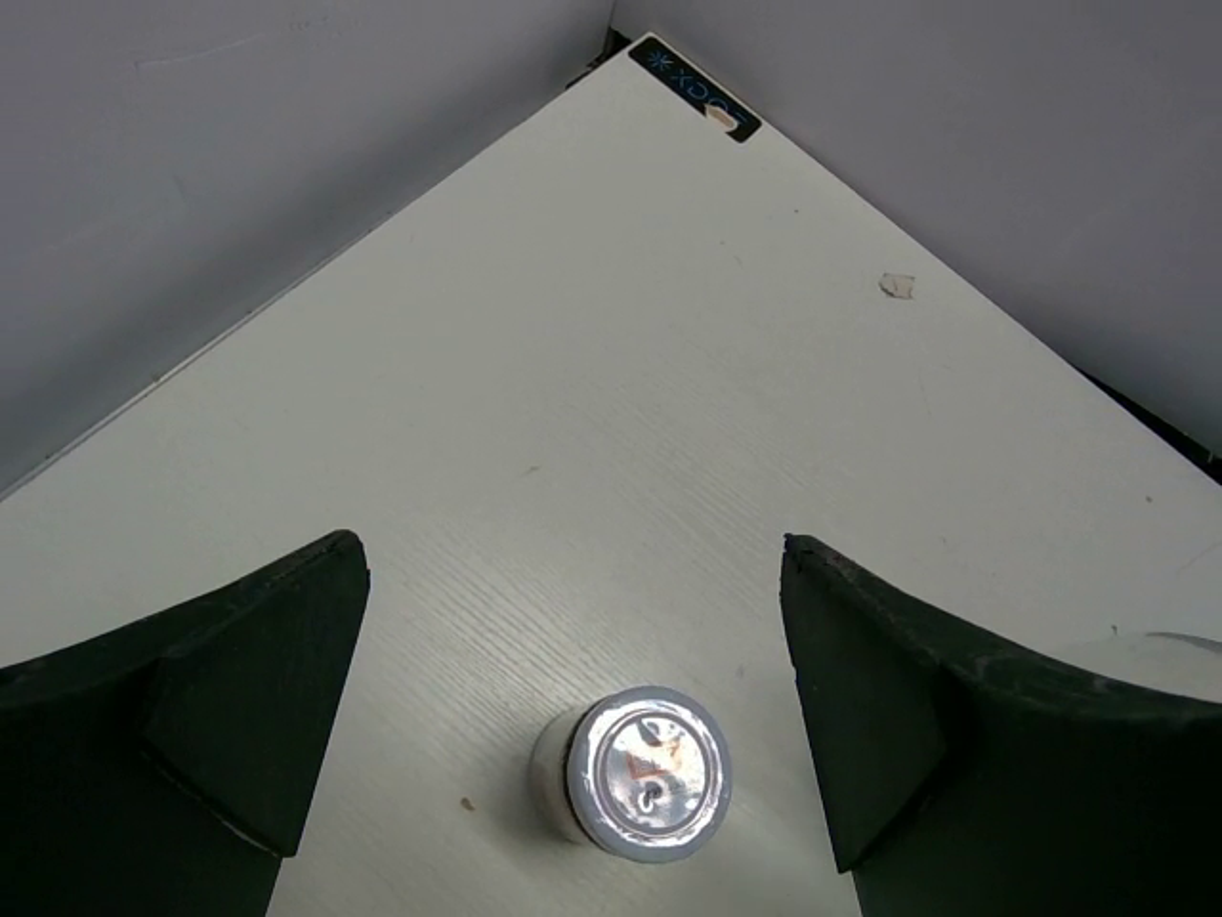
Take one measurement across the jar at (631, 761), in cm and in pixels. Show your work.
Real size ≈ 5.8 cm
Edge pixels: (631, 690), (631, 860)
Size in the image = 860 - 690 = 170 px
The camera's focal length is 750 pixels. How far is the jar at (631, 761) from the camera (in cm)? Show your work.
Distance from the camera = focal length * real size / size in the image = 750 * 5.8 / 170 = 25.6 cm
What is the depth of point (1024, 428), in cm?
51.1
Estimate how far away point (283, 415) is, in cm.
38.6
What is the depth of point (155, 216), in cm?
34.5
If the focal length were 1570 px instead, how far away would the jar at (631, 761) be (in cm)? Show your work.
Distance from the camera = focal length * real size / size in the image = 1570 * 5.8 / 170 = 53.6 cm
